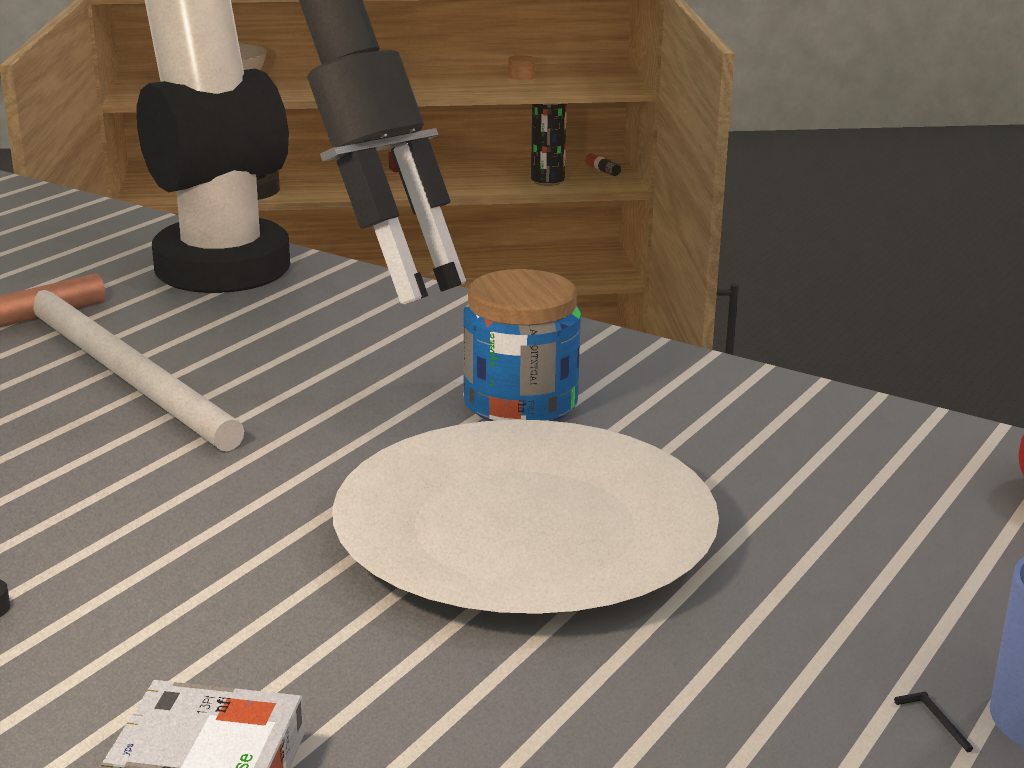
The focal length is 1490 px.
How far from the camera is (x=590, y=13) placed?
2.363 metres

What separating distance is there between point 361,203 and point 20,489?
0.312 m

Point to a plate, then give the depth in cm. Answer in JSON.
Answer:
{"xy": [525, 516], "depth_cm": 100.0}

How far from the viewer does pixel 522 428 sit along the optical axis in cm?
109.0

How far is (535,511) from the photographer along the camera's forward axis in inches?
39.60

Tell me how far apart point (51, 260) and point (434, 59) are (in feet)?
3.450

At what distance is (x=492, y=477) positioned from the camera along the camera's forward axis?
3.440 feet

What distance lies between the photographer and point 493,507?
1010 millimetres

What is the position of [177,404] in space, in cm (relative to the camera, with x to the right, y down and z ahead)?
(-25.0, 1.5, 111.3)

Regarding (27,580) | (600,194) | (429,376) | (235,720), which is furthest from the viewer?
(600,194)

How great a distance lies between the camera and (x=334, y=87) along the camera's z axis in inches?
41.88

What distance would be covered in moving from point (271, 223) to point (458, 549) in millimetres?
584

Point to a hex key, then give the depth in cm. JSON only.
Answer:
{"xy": [937, 713], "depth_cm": 81.3}

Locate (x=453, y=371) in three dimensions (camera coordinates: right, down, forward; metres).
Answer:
(-0.048, -0.010, 1.220)

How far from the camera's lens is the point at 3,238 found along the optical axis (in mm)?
1499

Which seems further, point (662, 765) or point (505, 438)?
point (505, 438)

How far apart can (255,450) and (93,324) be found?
23.7cm

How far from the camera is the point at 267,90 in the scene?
1.351 metres

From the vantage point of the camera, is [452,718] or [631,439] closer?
[452,718]
